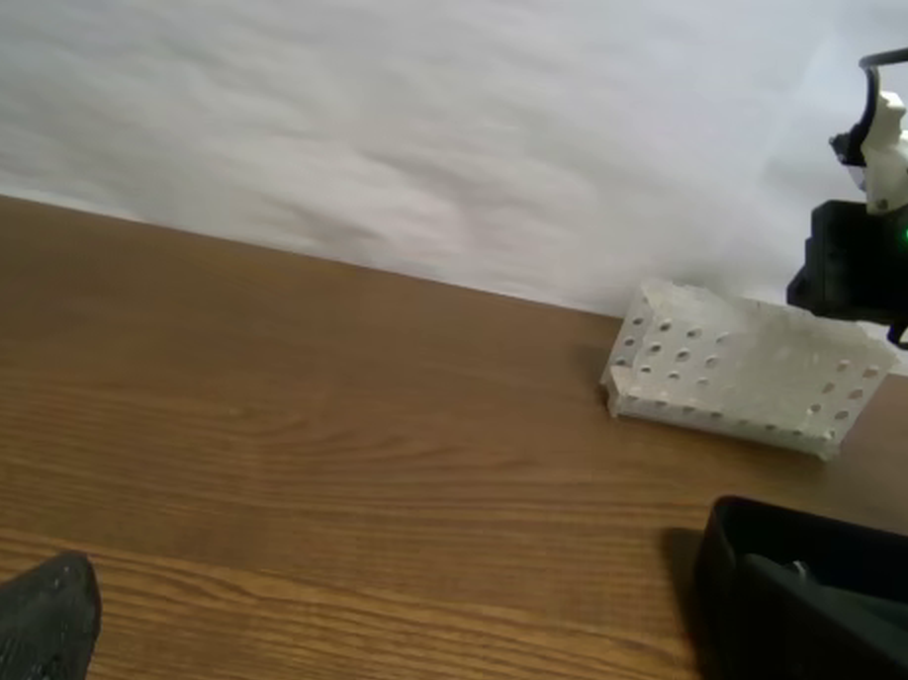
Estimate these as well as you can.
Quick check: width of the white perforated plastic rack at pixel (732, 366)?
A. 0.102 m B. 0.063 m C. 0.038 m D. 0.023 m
A.

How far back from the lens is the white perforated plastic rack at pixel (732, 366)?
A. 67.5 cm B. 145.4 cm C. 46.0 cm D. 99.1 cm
C.

